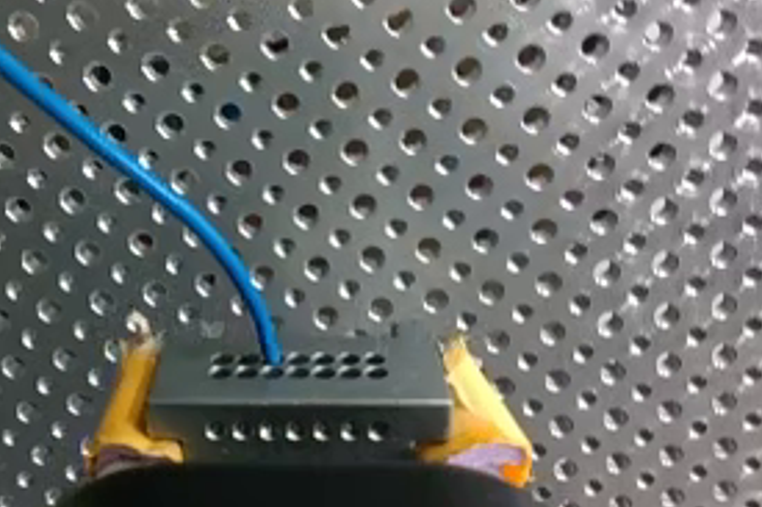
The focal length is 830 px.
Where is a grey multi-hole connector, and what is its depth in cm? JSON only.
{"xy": [347, 405], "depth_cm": 11.0}
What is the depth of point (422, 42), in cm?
27.1
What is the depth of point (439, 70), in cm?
27.4
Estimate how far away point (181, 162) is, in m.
0.29
